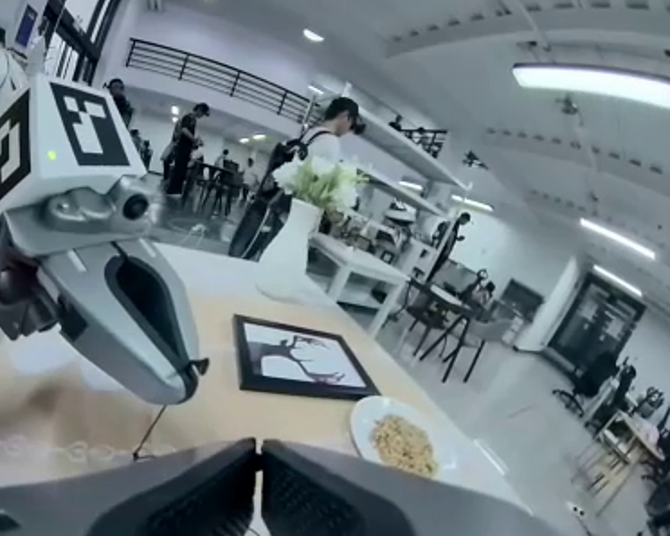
The distance between the camera and pixel [476, 169] comes out to 16.5 feet.
For pixel [465, 252] versus pixel [371, 65], closer to the camera is pixel [371, 65].
The camera depth at pixel [80, 114] is 0.3 feet.
The vector from pixel [371, 65] to pixel [465, 252] has a length of 13.5 feet.
The distance from the camera to pixel [87, 328] is 0.3 feet.
The distance from pixel [87, 328] to pixel [80, 114] is 0.4 feet.
